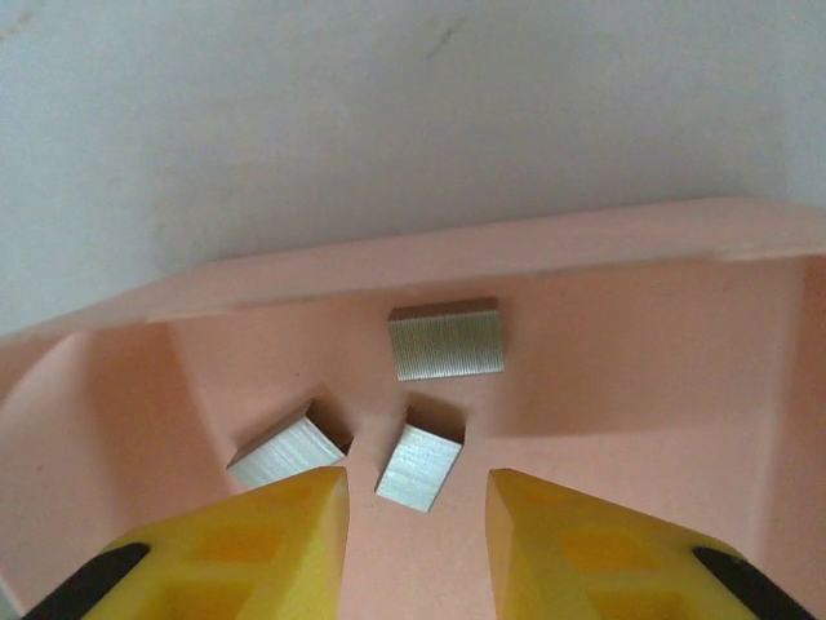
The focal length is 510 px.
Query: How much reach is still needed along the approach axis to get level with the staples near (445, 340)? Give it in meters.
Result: 0.009
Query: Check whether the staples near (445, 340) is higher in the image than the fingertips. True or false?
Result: True
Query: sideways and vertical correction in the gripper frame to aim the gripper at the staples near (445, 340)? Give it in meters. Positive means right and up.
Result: 0.005, 0.027
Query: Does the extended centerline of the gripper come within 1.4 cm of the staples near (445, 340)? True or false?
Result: False
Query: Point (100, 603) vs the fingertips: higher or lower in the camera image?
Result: Lower
